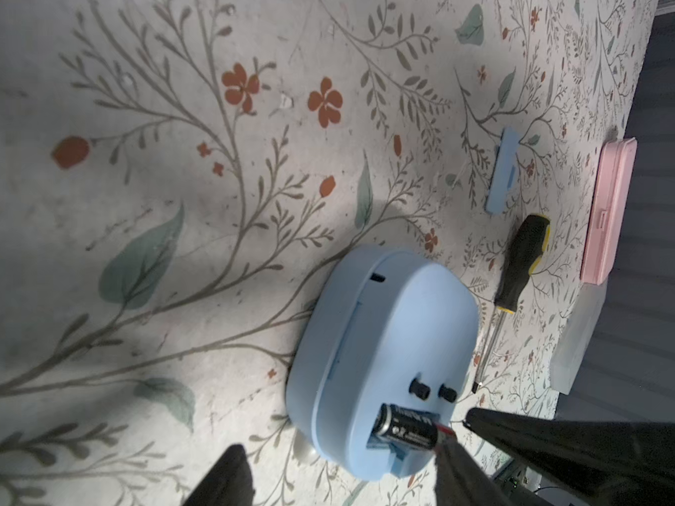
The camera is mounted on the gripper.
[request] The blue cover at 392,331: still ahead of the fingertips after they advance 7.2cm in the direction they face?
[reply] no
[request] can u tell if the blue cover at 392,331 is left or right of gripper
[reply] right
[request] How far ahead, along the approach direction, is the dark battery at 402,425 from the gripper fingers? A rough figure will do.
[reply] 3cm
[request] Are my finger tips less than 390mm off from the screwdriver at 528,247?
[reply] yes
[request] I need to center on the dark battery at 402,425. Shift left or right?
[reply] right
